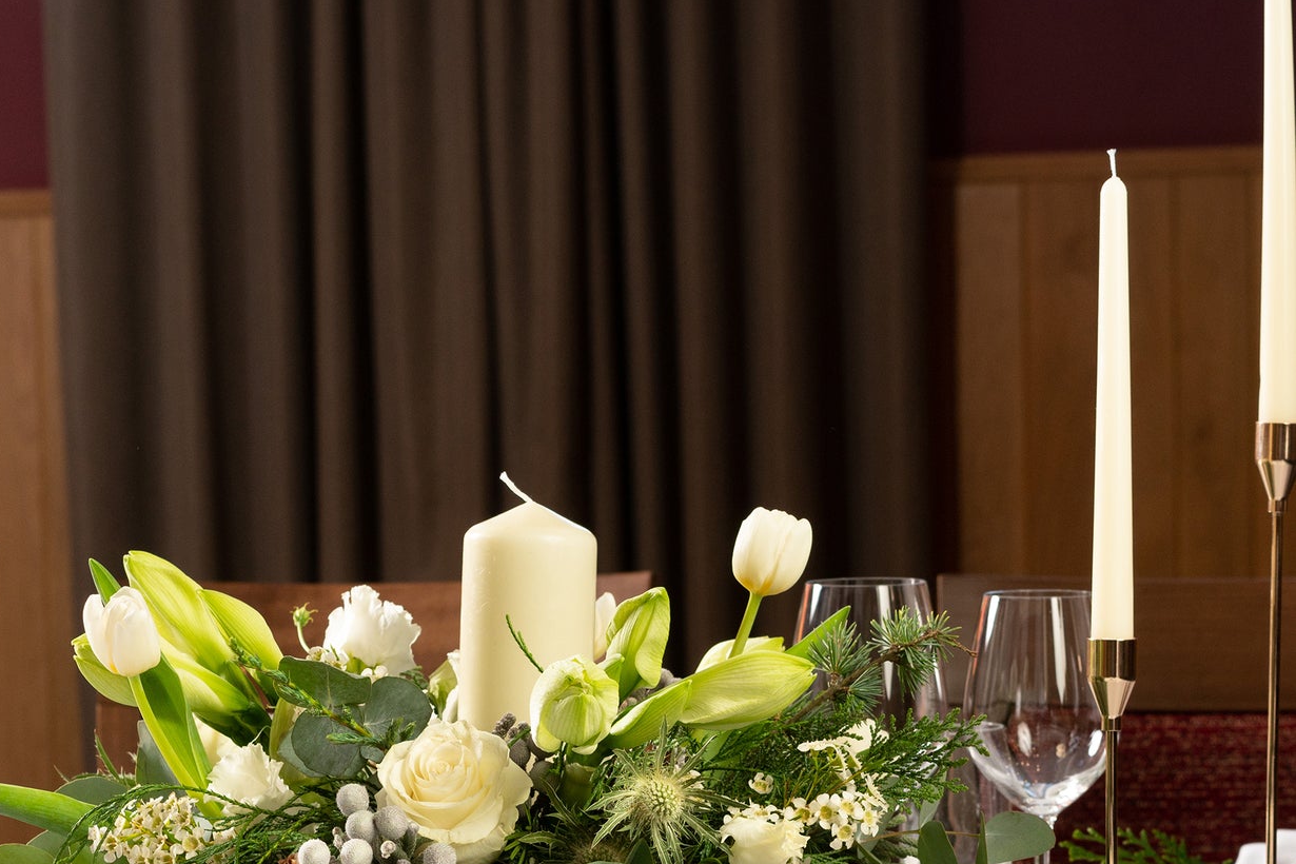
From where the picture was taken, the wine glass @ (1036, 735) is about 1.6 m away.
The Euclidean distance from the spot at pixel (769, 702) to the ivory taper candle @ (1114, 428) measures 0.2 m.
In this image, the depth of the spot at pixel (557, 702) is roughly 1.4 m.
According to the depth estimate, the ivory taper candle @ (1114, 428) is 1.5 m from the camera.
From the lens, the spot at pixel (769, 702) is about 1.4 m away.
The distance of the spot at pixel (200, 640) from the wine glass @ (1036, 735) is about 0.5 m.
